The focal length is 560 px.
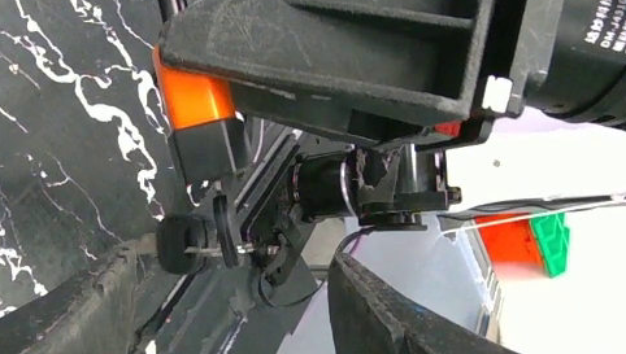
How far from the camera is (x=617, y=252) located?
296.7 cm

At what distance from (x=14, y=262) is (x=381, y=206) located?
0.276m

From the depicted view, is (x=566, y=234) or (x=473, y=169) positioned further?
(x=566, y=234)

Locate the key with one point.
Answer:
(186, 244)

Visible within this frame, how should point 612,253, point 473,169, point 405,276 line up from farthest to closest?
point 612,253
point 405,276
point 473,169

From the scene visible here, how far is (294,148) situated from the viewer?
1.784 ft

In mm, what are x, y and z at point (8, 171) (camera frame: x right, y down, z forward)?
(-178, -3, 308)

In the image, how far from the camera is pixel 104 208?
0.362 meters

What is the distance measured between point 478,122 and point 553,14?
34 millimetres

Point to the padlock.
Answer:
[198, 100]

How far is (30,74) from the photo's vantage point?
32.7 cm

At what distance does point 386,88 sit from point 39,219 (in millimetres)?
258

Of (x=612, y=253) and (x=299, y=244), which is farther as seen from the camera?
(x=612, y=253)

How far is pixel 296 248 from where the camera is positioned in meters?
0.528

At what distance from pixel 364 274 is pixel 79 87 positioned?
0.297m

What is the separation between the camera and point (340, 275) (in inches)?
5.17

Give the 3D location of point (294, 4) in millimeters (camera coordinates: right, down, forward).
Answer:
(-5, -46, 153)

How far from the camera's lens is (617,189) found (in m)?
0.439

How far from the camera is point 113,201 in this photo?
368 millimetres
